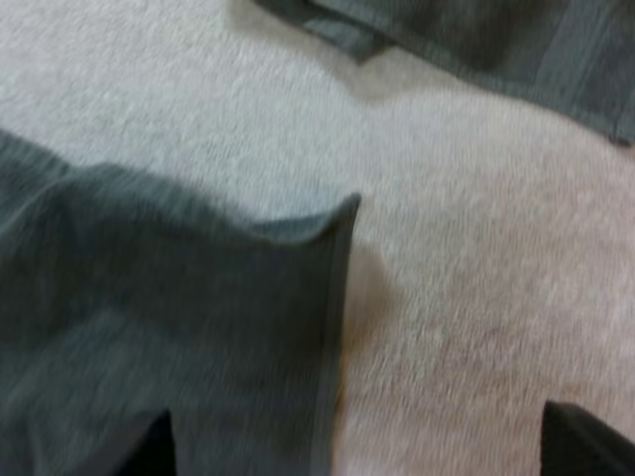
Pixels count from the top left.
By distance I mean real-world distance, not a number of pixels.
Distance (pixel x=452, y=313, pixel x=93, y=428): 18.7 cm
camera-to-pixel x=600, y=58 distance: 33.4 cm
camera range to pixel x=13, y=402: 29.9 cm
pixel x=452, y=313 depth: 31.5 cm
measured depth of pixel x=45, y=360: 30.5 cm
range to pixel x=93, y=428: 29.6 cm
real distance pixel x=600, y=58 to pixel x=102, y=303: 29.7 cm
